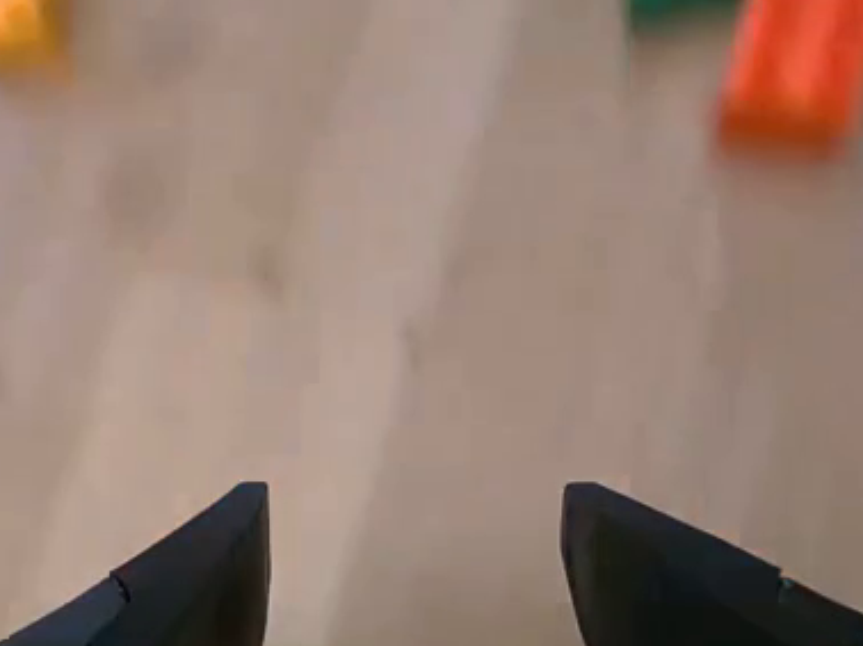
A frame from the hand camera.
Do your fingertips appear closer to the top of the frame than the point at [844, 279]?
no

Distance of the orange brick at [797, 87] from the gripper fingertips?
165 mm

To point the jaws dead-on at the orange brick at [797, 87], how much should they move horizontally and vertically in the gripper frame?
right 106 mm; up 66 mm

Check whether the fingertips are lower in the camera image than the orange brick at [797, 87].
yes

